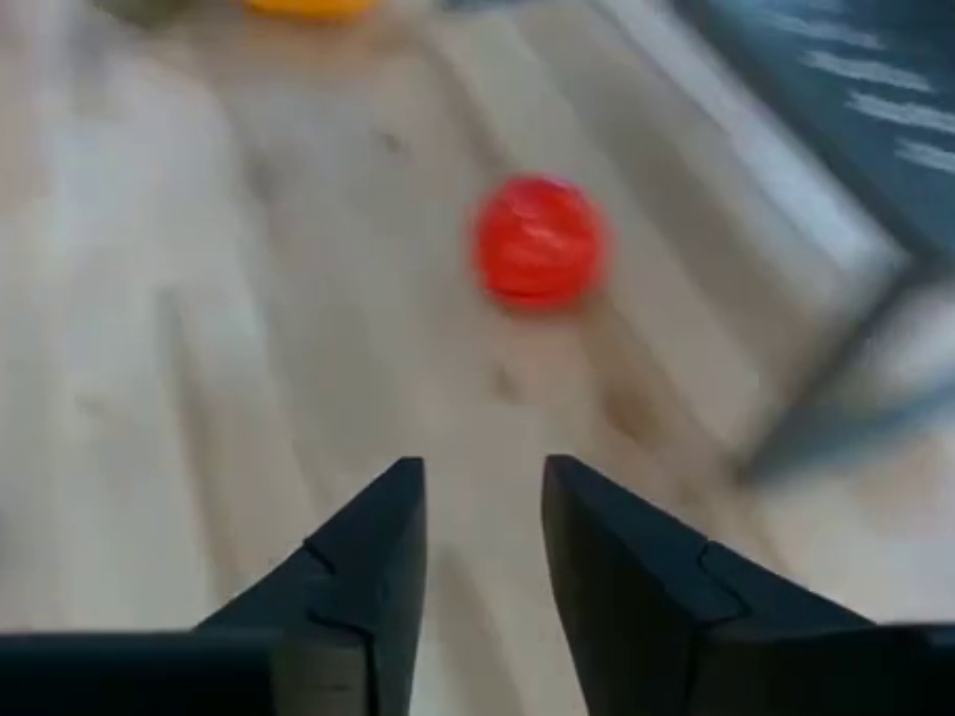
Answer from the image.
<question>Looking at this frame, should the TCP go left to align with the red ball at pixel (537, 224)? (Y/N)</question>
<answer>N</answer>
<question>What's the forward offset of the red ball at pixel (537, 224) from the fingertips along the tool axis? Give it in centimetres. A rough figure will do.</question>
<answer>roughly 17 cm</answer>
